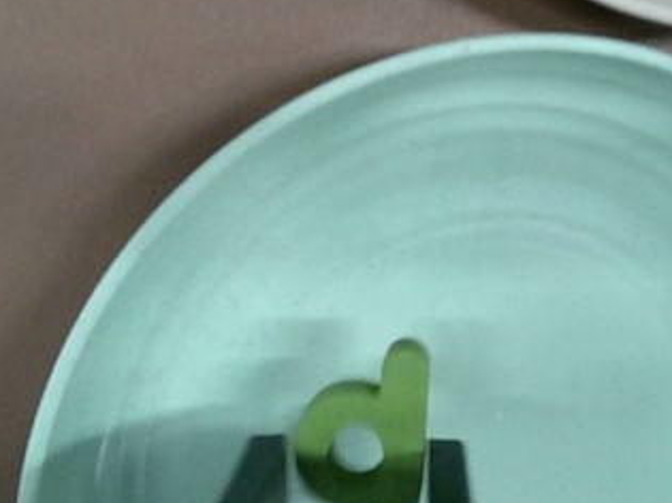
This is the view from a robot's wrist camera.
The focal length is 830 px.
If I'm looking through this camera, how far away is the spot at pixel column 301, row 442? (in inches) about 5.9 in
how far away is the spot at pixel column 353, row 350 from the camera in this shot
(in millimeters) about 172 mm
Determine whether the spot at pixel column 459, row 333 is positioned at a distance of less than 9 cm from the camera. no
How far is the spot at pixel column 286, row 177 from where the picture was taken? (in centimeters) about 15.3 cm
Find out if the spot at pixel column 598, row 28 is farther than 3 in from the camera yes
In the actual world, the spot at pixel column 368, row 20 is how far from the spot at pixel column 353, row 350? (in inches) about 2.7 in
